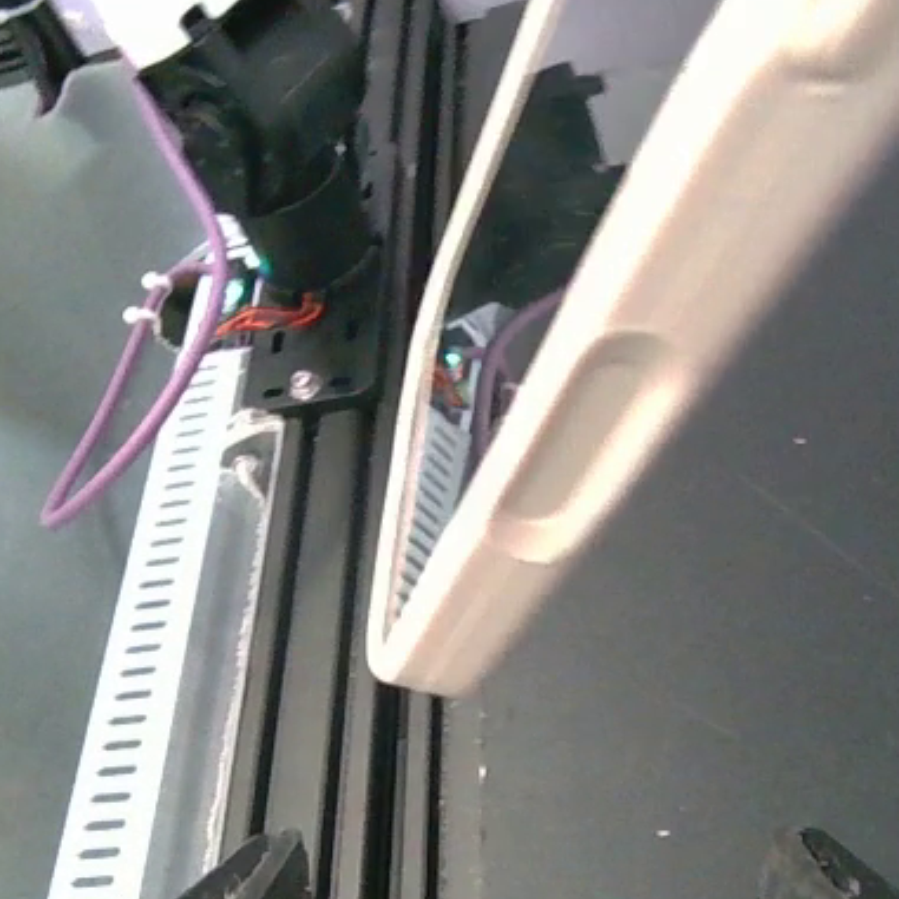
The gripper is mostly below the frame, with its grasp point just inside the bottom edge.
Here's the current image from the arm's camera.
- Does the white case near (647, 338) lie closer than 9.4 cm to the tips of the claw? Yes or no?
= yes
